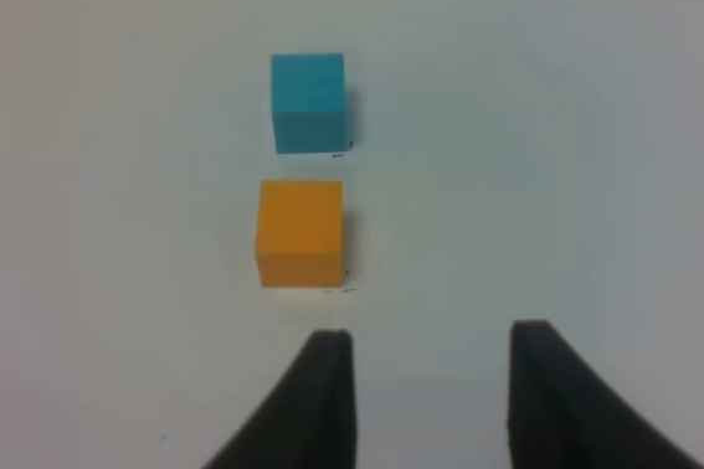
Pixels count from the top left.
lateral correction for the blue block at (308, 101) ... left
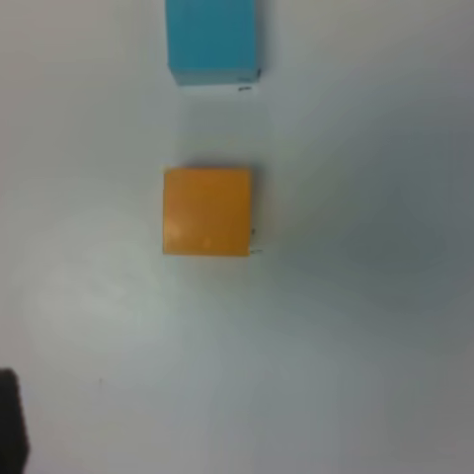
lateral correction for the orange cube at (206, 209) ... left
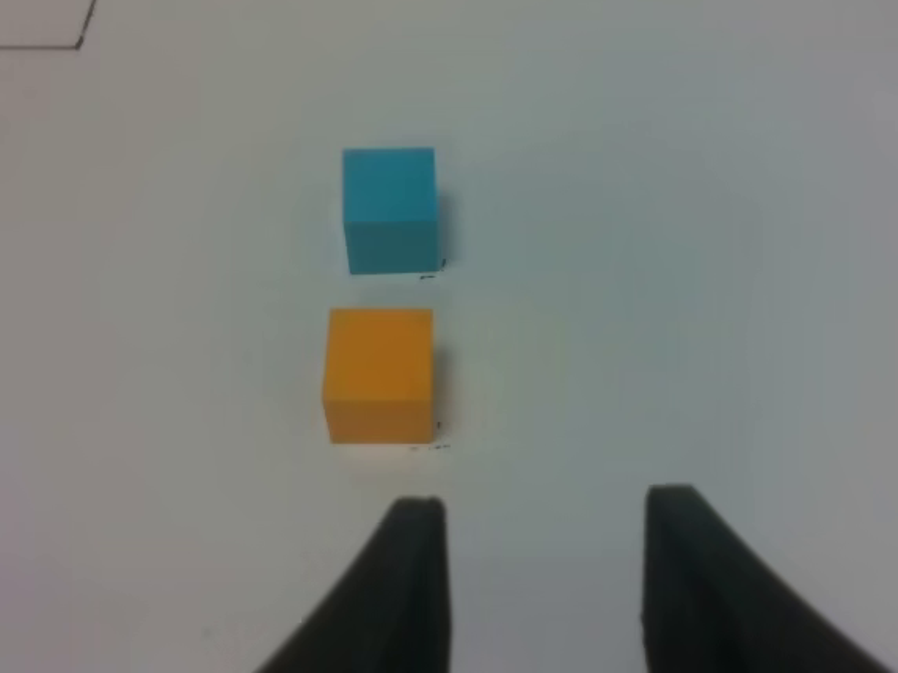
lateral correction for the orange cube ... left
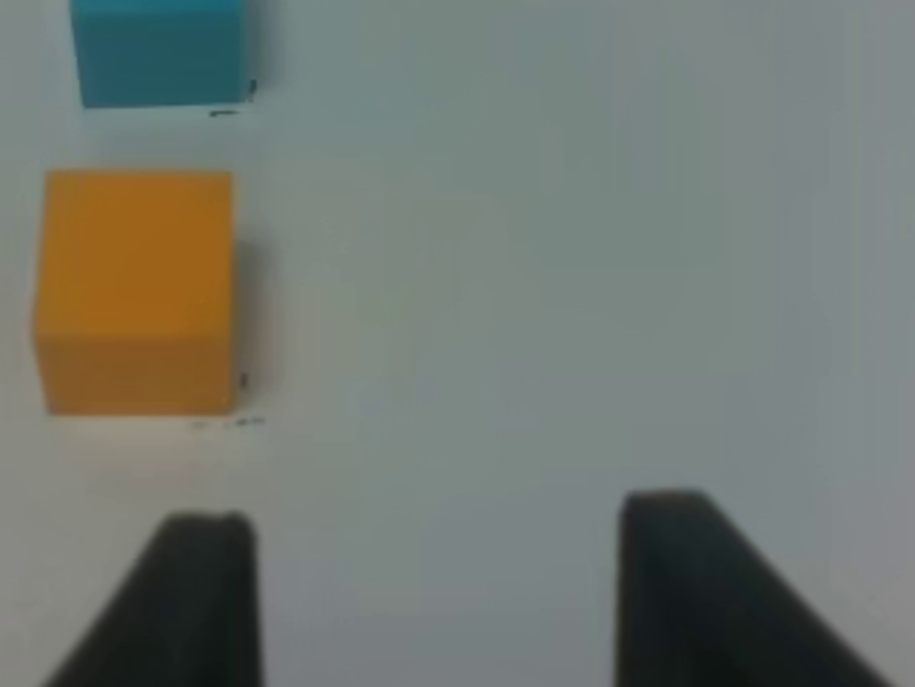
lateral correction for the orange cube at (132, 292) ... left
